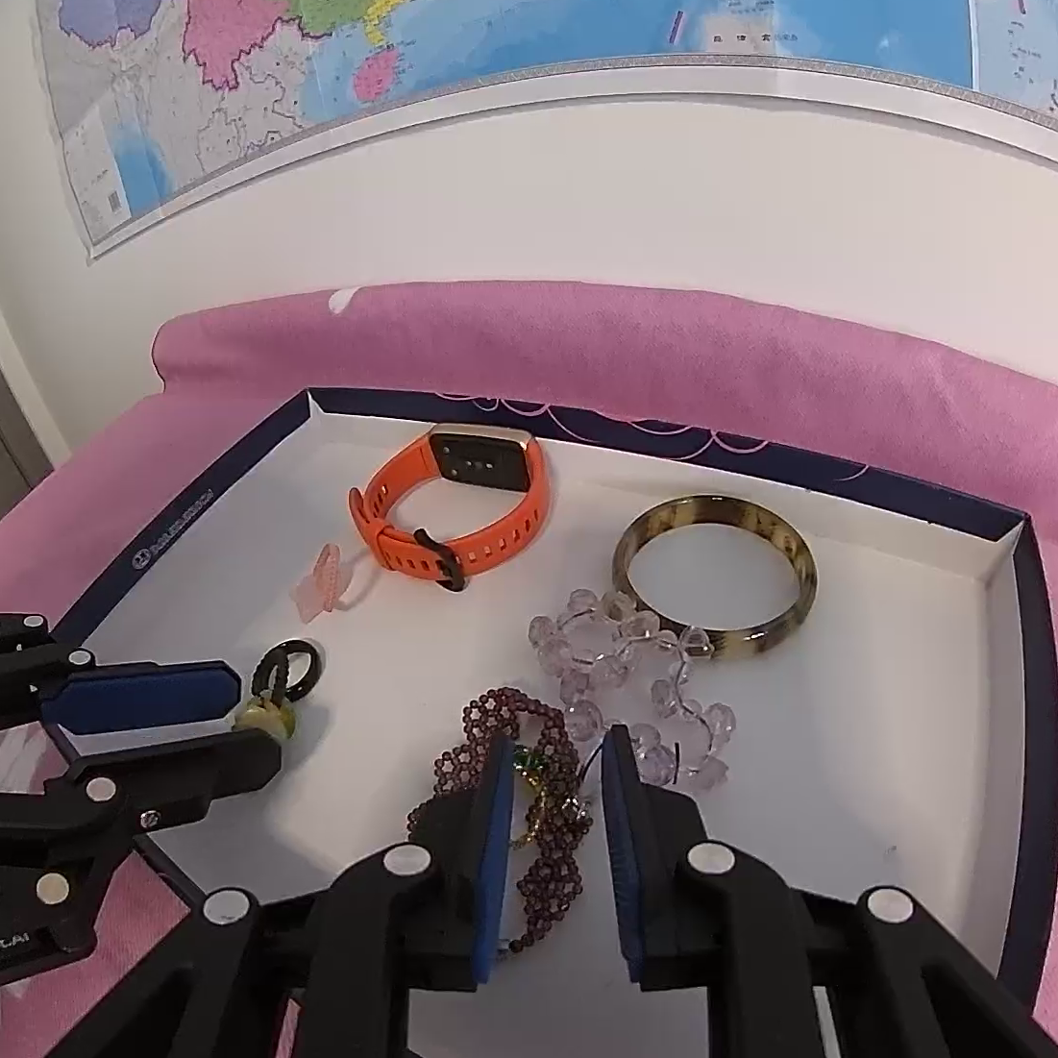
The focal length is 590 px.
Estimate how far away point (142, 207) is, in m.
0.34
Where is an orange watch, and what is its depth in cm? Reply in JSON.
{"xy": [494, 457], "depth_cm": 20.5}
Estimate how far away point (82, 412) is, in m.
0.77
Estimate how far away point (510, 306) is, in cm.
26.7
